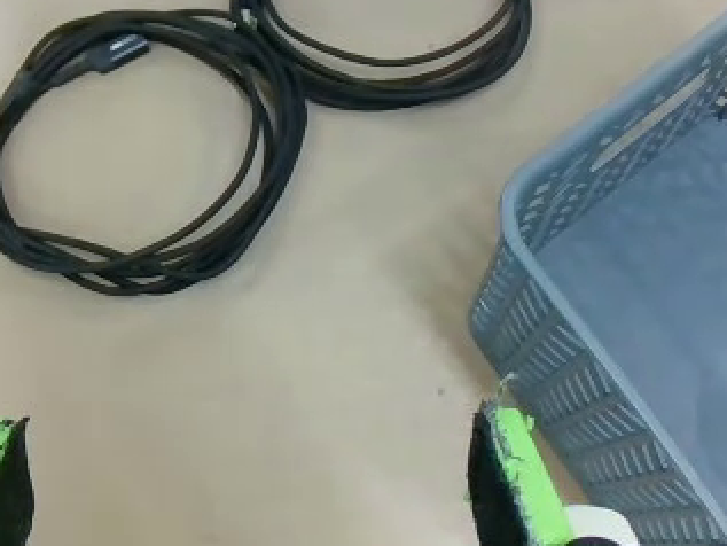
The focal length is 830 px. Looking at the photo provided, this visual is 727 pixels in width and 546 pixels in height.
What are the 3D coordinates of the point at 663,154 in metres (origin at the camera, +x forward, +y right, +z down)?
(0.428, 0.164, -0.061)

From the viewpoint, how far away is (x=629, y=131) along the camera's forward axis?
34.6 centimetres

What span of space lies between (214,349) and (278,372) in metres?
0.032

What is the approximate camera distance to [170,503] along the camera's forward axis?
363 mm

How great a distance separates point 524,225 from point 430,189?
0.095m

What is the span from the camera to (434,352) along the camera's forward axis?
1.287 feet

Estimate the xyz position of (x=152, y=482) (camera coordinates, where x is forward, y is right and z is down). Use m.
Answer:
(0.365, -0.095, 0.098)

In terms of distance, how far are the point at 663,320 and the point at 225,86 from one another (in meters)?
0.257

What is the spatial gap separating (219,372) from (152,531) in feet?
0.264

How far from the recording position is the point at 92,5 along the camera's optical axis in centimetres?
43.9

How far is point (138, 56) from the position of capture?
427 millimetres

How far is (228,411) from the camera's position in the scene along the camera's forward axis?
1.239 feet

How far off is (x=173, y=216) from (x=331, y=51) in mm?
122

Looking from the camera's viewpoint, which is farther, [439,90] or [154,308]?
[439,90]

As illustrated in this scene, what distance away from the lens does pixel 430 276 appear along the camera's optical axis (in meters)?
0.403

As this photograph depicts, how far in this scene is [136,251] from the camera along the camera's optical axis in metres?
0.399

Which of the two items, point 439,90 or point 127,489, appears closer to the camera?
point 127,489

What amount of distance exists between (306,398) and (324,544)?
6.9 cm

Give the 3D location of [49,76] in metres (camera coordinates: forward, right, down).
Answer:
(0.415, -0.168, -0.105)

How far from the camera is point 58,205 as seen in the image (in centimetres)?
40.2
